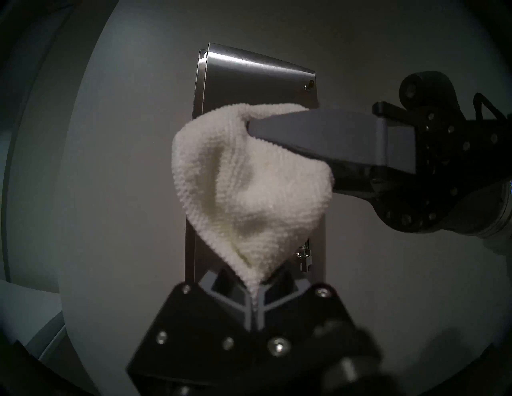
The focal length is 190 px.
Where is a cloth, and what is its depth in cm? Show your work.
Location: (255, 198)
Endpoints: (224, 106), (284, 260)
Span in the image = sqrt((284 - 224)^2 + (260 - 106)^2) = 165 px
True span ≈ 7.8 cm
Distance from the camera = focal length * true span / span in the image = 190 * 7.8 / 165 = 9.0 cm
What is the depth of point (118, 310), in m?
0.347
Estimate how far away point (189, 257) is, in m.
0.361
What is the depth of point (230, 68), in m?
0.424
